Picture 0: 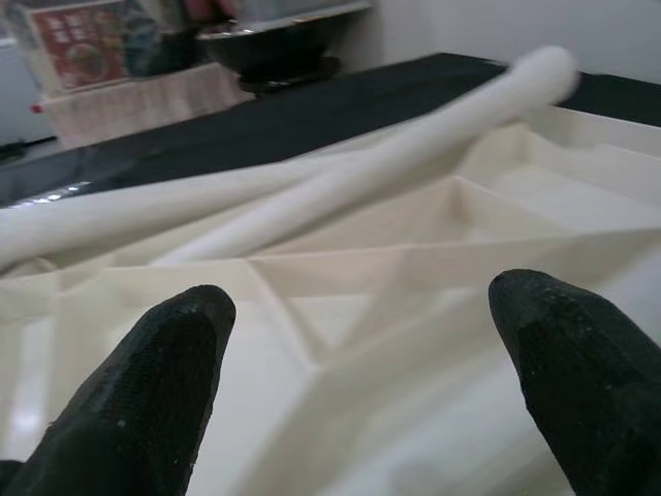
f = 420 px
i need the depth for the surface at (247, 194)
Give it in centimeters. 32.4 cm
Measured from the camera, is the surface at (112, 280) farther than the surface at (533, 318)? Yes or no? Yes
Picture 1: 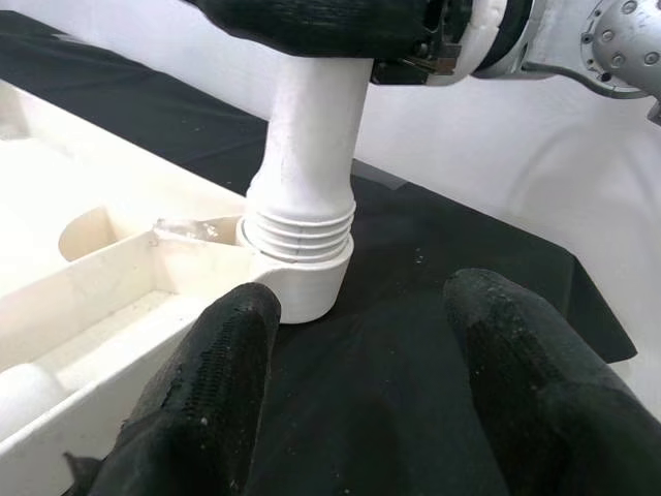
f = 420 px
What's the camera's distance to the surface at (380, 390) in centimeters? 21.2 cm
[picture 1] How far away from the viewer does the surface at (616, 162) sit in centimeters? 34.6 cm
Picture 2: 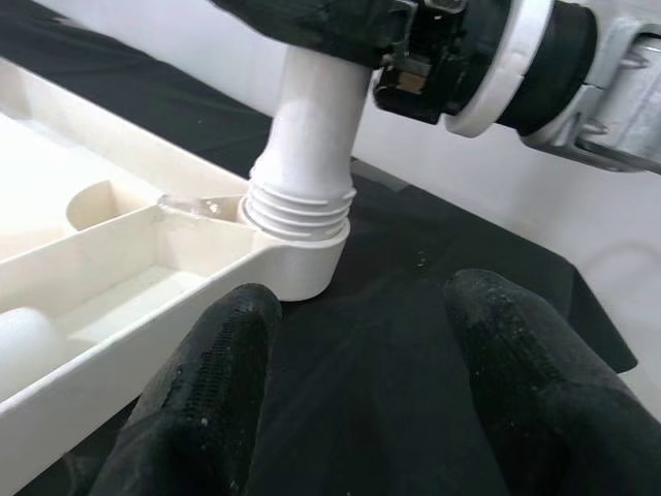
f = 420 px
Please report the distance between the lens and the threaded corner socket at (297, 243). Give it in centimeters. 21.5 cm
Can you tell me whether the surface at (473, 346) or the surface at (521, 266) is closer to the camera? The surface at (473, 346)
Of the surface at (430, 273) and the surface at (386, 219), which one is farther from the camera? The surface at (386, 219)
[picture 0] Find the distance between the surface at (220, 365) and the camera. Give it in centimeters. 9.3 cm
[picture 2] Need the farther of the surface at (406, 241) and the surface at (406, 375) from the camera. The surface at (406, 241)
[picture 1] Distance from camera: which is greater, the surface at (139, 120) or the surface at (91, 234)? The surface at (139, 120)
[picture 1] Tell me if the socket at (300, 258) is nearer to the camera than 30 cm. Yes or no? Yes
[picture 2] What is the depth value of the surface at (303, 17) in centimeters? 14.9 cm
